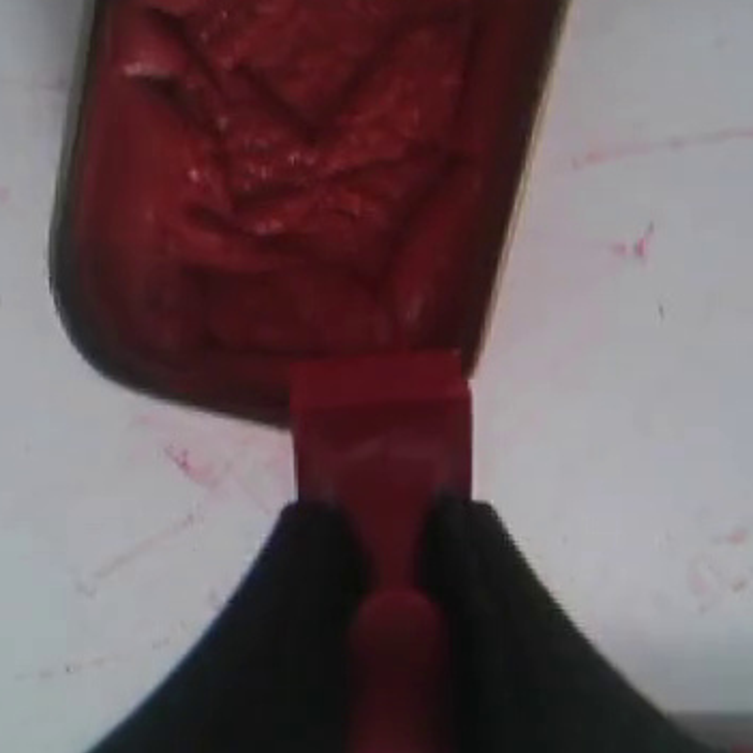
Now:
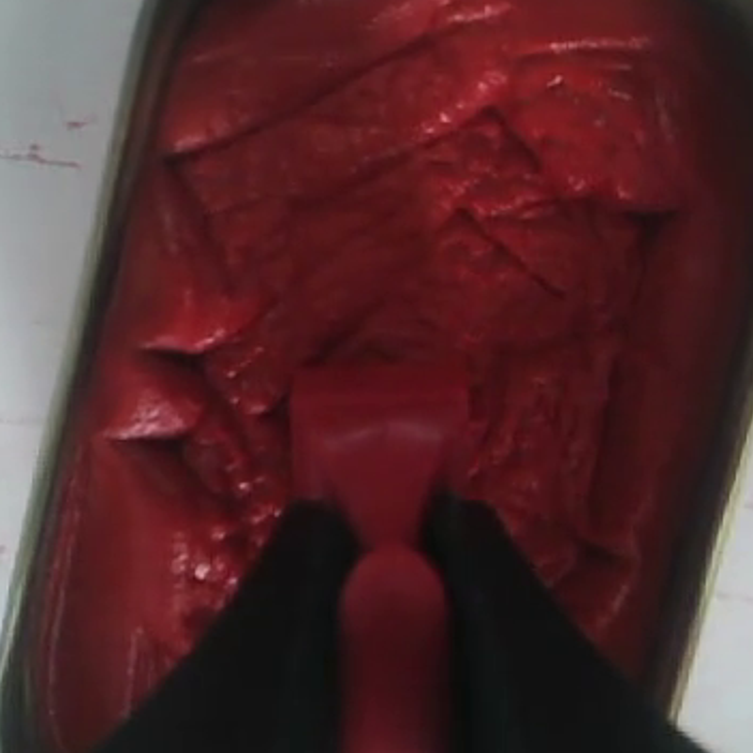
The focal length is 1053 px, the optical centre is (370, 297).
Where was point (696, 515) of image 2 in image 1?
[525, 134]
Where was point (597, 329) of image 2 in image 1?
[463, 1]
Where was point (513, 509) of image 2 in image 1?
[397, 142]
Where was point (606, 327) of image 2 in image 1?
out of view
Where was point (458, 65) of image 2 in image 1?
out of view
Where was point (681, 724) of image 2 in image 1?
[519, 329]
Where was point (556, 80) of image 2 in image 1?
out of view
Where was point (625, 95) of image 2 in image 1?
out of view
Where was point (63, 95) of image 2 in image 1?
out of view
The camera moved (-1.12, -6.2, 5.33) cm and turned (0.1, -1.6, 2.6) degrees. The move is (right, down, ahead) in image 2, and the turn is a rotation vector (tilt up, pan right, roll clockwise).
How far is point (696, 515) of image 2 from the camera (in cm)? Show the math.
In image 1: (525, 134)
Lens distortion: small
With the camera's turn undone = (525, 134) rotated by (-0.1, 1.6, -2.6) degrees = (548, 128)
Disparity in y = 128 - 515 = -387 px
Pixels from centre = 128 - 297 = -169 px
Depth = (focal length * move down - pixels from centre * move ahead) / disparity = (1053 * (-6.2) - (-169) * 5.33) / (-387) = (-6528.6 - (-900.77)) / (-387) = -5627.83 / (-387) = 14.5 cm
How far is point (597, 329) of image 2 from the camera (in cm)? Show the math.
In image 1: (463, 1)
Lens distortion: small
With the camera's turn undone = (463, 1) rotated by (-0.1, 1.6, -2.6) degrees = (479, -2)
Disparity in y = -2 - 329 = -331 px
Pixels from centre = -2 - 297 = -299 px
Depth = (focal length * move down - pixels from centre * move ahead) / disparity = (1053 * (-6.2) - (-299) * 5.33) / (-331) = (-6528.6 - (-1593.67)) / (-331) = -4934.93 / (-331) = 14.9 cm
